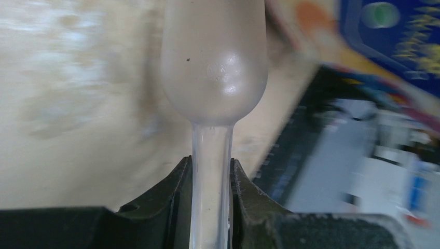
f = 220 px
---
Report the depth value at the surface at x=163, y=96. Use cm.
16.3 cm.
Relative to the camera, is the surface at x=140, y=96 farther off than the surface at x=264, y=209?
Yep.
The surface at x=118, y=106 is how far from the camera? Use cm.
13.8 cm.
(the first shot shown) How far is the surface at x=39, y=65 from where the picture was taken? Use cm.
10.6 cm.
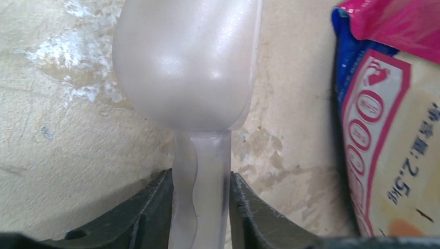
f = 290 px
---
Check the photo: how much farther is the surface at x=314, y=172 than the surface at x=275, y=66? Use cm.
4.7 cm.
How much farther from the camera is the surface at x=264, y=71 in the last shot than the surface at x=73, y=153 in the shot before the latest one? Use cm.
6.2 cm.
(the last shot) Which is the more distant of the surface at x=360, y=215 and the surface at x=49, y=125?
The surface at x=360, y=215.
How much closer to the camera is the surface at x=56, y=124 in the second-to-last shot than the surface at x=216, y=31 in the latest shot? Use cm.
2.3 cm.
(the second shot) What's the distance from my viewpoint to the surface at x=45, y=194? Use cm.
11.8 cm.
